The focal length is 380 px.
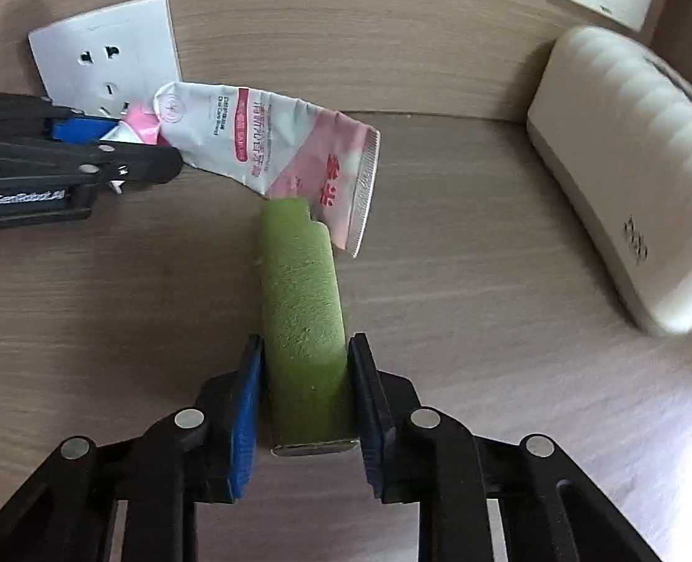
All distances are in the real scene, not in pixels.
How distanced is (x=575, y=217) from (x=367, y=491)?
18.3cm

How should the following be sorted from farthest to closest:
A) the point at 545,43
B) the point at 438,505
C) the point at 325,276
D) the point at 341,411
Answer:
the point at 545,43 > the point at 325,276 > the point at 341,411 > the point at 438,505

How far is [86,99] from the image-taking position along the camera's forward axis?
16.5cm

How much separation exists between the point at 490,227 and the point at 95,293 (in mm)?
187

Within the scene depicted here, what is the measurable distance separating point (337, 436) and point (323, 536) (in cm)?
4.0

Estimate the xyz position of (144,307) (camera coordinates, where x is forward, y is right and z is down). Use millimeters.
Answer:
(139, -81, 12)

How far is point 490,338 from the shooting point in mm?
147

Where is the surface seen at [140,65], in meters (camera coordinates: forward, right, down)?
(0.159, -0.109, -0.116)

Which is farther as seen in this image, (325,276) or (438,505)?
(325,276)

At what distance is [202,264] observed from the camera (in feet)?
0.502

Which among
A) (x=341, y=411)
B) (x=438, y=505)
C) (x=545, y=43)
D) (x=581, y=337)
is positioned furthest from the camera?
(x=545, y=43)

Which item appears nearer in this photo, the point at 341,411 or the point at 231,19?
the point at 341,411

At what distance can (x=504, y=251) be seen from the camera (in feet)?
0.567

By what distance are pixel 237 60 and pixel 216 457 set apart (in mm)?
195

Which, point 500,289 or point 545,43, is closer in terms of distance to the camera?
point 500,289

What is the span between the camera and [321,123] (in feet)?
0.450

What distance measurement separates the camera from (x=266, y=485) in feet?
0.360

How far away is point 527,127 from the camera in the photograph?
8.68 inches

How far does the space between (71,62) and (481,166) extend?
0.244 metres

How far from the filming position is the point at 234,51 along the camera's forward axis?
173 mm

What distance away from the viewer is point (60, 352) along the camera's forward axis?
0.122m

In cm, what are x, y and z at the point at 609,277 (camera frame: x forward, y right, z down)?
(17.2, 14.5, 0.1)

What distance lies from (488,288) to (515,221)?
0.049 metres
